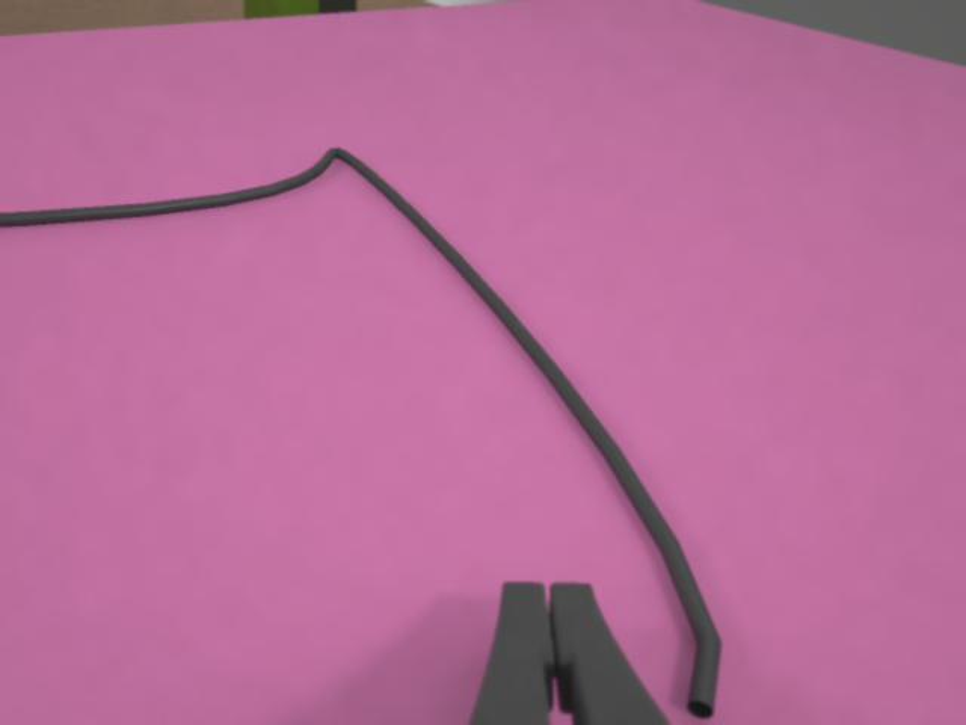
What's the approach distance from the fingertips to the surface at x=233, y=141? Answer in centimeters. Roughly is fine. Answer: about 24 cm
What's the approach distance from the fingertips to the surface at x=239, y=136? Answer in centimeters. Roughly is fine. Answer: about 25 cm
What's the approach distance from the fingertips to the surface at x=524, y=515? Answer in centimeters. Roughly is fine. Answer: about 4 cm
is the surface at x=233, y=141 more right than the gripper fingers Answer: nope
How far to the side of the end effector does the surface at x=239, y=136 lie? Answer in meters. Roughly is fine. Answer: 0.14 m to the left
